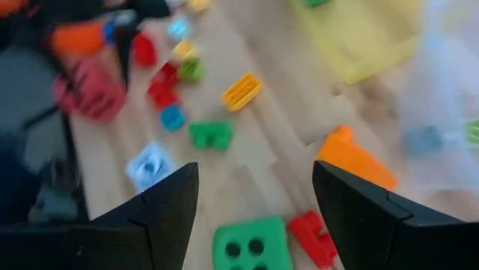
Query: A curtain is raised over the photo from its bottom edge. Which of the orange wedge at x=355, y=162 or the green die at x=251, y=244 gets covered first?
Result: The green die.
Query: Seen from the camera, in which direction would pushing the green die at x=251, y=244 sideways never bring it nearer to the orange wedge at x=355, y=162: left or right?
Result: Left.
Query: When handing tools across in bottom-to-top image order, which of the green die at x=251, y=244 or the orange wedge at x=355, y=162 passes over first?
Result: The green die.
Query: Which side edge of the image is the orange wedge at x=355, y=162 not nearer to than the green die at x=251, y=244, right or left?
Result: Left.
